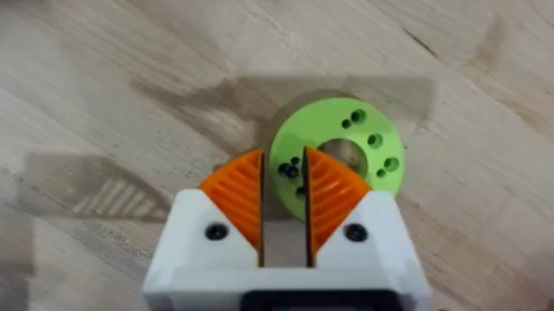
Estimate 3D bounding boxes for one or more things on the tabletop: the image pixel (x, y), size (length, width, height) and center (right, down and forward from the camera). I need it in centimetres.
1. green ring-shaped disc: [316, 123]; [8.3, 6.2, 4.3]; [3.5, -0.4, 20.0] cm

